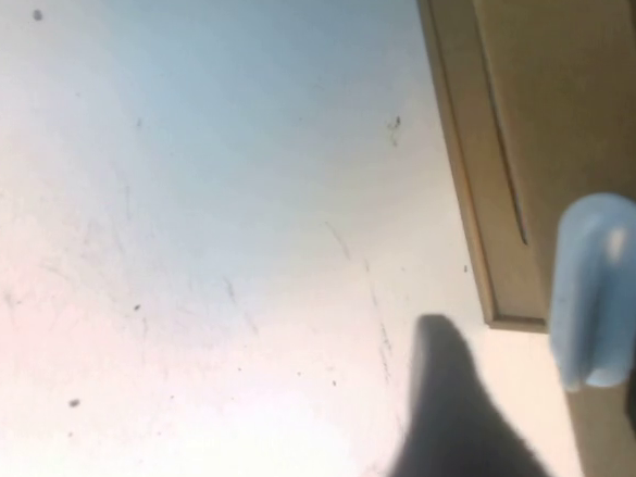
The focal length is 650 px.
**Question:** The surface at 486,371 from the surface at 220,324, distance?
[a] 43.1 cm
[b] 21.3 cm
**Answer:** b

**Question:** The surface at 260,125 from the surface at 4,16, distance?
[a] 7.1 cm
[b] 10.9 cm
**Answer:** b

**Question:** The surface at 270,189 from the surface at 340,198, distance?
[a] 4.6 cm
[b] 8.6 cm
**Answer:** a

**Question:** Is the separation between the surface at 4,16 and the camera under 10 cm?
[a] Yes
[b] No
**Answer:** b

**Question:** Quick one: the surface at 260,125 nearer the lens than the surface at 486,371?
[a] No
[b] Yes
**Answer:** b

